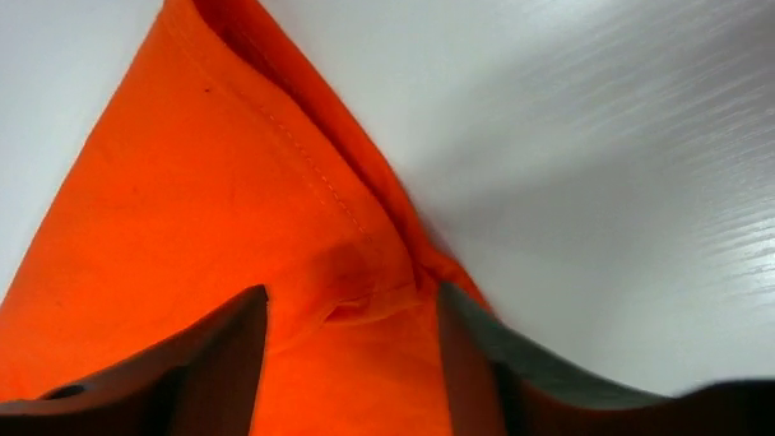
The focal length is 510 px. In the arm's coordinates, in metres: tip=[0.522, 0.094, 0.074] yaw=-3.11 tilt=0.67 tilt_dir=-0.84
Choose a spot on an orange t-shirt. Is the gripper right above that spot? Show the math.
Orange t-shirt: pixel (223, 176)
Where the gripper would land: (404, 248)
Gap right in the image ≈ -0.075 m
Gap up in the image ≈ 0.019 m
Image right, in the arm's axes = (cos(yaw), sin(yaw)) = (cos(-3.11), sin(-3.11)) = (-1.000, -0.032)
Image up, in the arm's axes = (-sin(yaw), cos(yaw)) = (0.032, -1.000)
Move = gap right × image right + gap up × image up = -0.075 × (-1.000, -0.032) + 0.019 × (0.032, -1.000) = (0.076, -0.017) m
New position = tip + move = (0.522, 0.094) + (0.076, -0.017) = (0.598, 0.077) m
Length of the move = √(0.076² + (-0.017)²) = 0.078 m
Lined up (within 0.02 m)? 0.078 ≥ 0.02, so no
